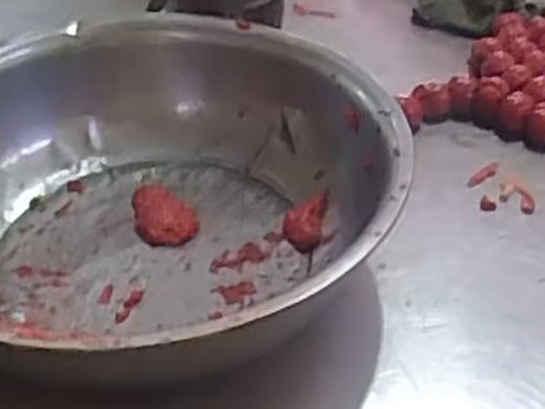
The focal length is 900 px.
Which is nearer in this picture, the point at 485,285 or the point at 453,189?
the point at 485,285

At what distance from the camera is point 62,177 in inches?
31.09

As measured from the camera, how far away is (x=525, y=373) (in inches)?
25.89

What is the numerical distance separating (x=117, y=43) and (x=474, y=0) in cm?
42.8

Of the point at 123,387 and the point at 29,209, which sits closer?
the point at 123,387

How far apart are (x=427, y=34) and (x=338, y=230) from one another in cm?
37.4

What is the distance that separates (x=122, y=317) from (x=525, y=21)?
558 millimetres

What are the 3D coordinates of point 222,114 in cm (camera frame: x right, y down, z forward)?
(-4.3, -8.0, 80.1)

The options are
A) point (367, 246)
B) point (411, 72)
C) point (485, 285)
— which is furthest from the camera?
point (411, 72)

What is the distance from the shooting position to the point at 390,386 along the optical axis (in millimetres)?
646

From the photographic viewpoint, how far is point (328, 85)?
2.442 feet

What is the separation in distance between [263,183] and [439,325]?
0.205 metres

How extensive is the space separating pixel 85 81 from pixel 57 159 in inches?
2.80

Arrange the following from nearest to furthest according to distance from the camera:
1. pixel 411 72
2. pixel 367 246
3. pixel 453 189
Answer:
pixel 367 246
pixel 453 189
pixel 411 72

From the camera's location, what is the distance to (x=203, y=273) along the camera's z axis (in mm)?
714

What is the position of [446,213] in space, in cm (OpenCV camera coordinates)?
(14.6, 0.8, 75.1)

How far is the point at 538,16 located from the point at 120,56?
47.2 centimetres

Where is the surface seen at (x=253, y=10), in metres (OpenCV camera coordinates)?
(-0.018, -0.180, 0.835)

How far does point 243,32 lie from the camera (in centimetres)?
79.0

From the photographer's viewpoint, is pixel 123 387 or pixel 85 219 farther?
pixel 85 219

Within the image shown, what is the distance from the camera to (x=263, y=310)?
1.737 feet

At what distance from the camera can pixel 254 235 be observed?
2.502 ft

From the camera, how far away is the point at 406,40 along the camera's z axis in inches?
39.67
